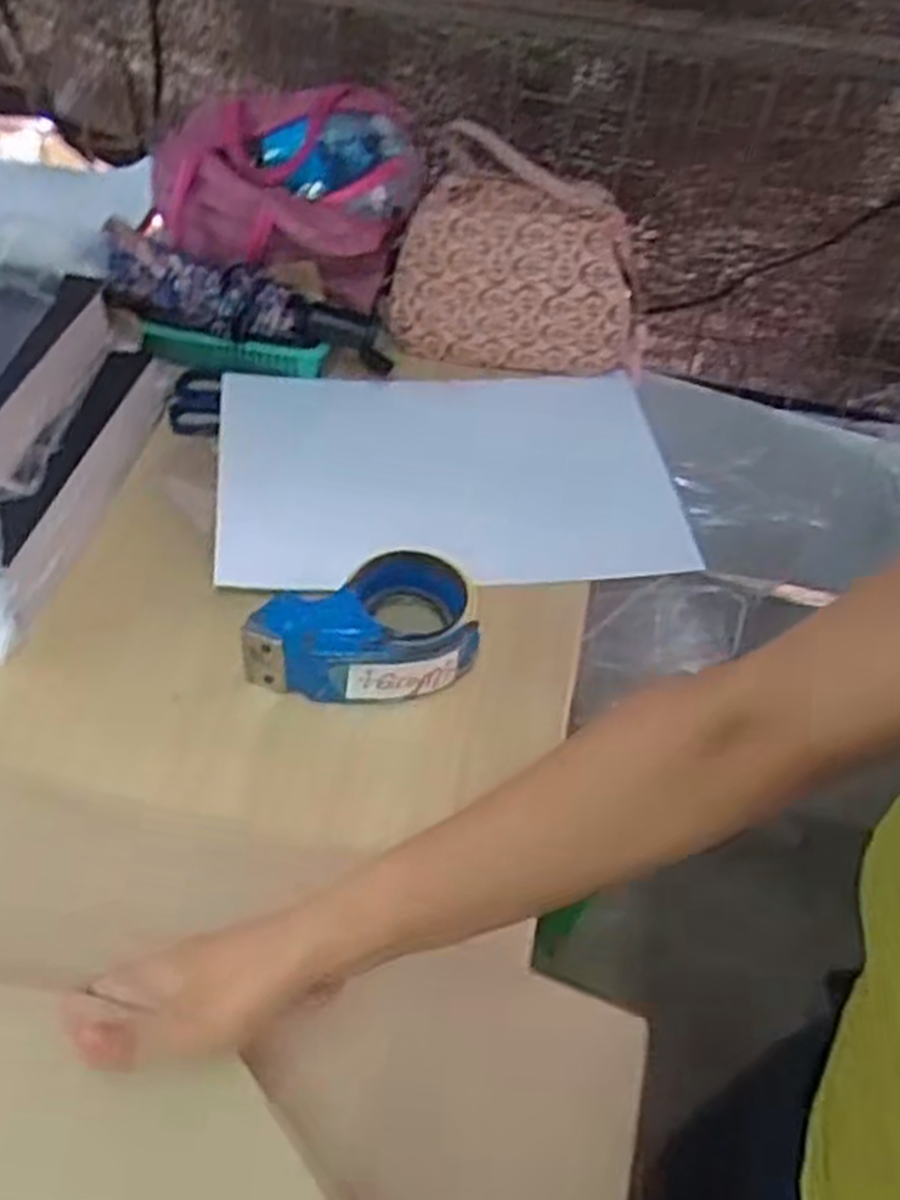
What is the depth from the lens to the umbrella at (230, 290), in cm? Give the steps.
Opposite edges: (106, 264), (390, 359)
Real size across the line of sight ≈ 26.7 cm
Size in pixels = √((390 − 106)² + (359 − 264)²) = 299 px
Focal length ≈ 990 px
Distance = focal length × real size ÷ size in pixels = 990 × 26.7 ÷ 299 = 88.4 cm
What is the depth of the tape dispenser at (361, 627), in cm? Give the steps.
Opposite edges: (244, 670), (469, 602)
Real size across the line of sight ≈ 16.5 cm
Size in pixels = √((469 − 244)² + (670 − 602)²) = 235 px
Distance = focal length × real size ÷ size in pixels = 990 × 16.5 ÷ 235 = 69.5 cm
